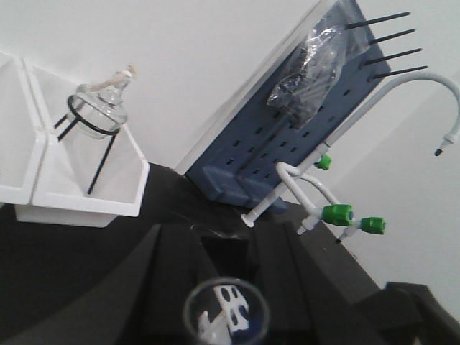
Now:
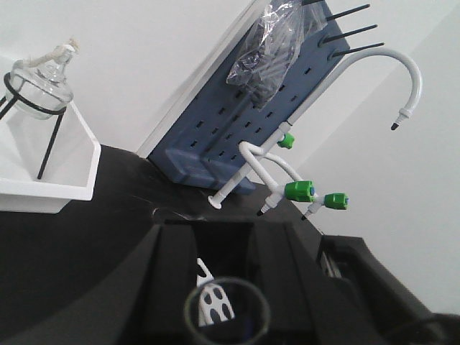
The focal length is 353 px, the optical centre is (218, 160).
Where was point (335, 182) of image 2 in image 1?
[370, 204]
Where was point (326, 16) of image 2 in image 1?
[369, 40]
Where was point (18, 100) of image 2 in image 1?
[79, 122]
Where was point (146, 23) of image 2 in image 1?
[194, 47]
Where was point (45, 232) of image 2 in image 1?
[94, 246]
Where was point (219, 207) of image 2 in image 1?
[252, 225]
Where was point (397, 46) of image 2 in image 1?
[439, 69]
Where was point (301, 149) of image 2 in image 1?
[335, 170]
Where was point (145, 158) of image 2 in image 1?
[183, 175]
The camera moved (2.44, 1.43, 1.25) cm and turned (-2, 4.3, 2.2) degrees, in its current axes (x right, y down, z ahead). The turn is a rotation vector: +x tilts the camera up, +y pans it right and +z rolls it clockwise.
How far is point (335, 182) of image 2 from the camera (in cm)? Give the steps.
Same point in image 1: (370, 204)
Lens distortion: small
Corrected for the turn = (370, 204) rotated by (2, -4.3, -2.2) degrees = (340, 185)
Parallax in x = 340 - 335 = 5 px, too small to triangulate
Estimated depth: about 140.6 cm
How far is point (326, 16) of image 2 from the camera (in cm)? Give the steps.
Same point in image 1: (369, 40)
Lens distortion: small
Corrected for the turn = (369, 40) rotated by (2, -4.3, -2.2) degrees = (335, 25)
Parallax in x = 335 - 326 = 9 px, too small to triangulate
Estimated depth: about 82.2 cm
